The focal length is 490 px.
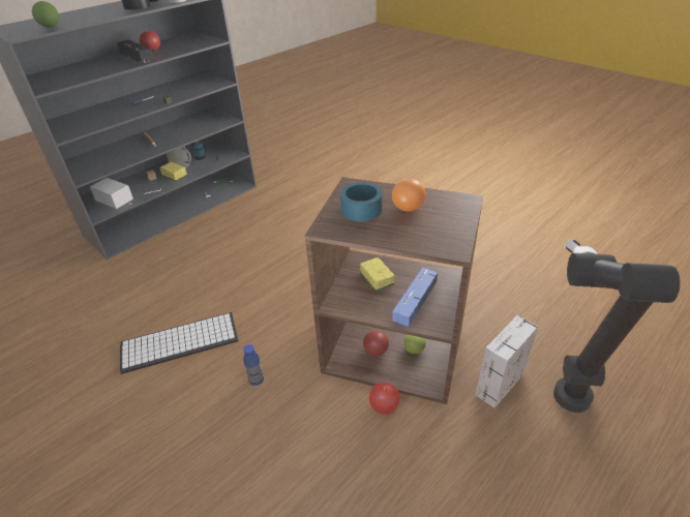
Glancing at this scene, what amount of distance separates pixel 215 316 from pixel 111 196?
2.179ft

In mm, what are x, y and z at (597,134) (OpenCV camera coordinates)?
(1316, -645, 2557)

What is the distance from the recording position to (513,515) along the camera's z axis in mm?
1114

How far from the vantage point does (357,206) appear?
1.129m

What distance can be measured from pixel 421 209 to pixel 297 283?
0.704 meters

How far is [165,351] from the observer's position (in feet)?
4.955

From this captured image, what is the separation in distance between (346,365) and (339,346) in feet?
0.244

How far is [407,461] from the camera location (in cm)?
122.2

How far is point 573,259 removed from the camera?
1.079 metres

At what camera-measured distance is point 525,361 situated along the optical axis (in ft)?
4.431

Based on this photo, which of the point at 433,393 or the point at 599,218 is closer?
the point at 433,393

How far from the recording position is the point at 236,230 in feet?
6.643

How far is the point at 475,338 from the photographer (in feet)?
4.997

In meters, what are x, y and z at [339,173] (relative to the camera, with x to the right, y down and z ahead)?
(-0.026, -0.412, 2.356)

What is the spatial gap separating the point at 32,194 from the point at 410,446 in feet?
6.953

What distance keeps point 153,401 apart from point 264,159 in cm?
144.2

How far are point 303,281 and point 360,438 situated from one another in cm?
64.9

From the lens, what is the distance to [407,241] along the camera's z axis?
3.568ft

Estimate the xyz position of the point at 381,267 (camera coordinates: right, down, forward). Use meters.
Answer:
(0.099, 0.024, 1.351)
